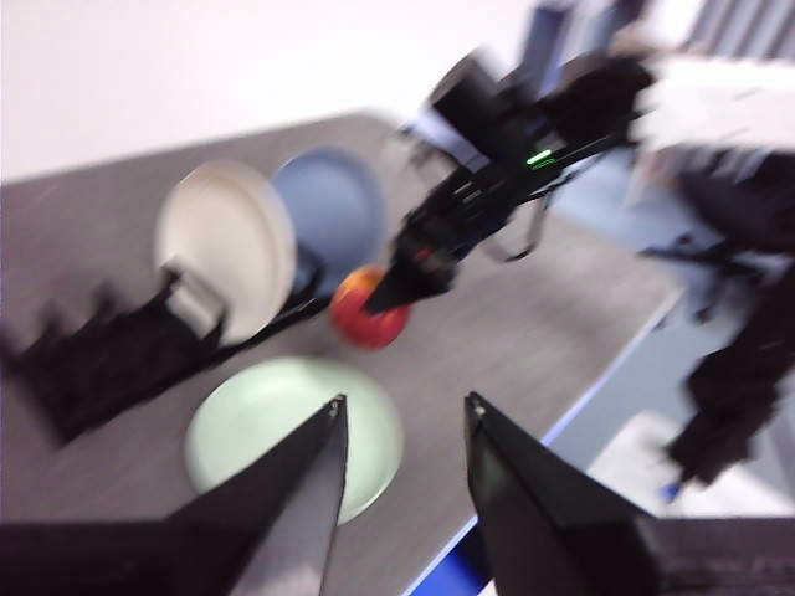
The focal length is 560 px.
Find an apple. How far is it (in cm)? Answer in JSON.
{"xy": [370, 332], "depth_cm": 60.9}
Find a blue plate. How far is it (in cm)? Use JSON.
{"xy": [329, 191], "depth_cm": 73.1}
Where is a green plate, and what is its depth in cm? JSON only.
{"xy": [268, 397], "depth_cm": 61.4}
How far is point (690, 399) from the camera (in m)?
0.613
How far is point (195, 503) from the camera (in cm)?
8.5
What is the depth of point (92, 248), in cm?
74.5
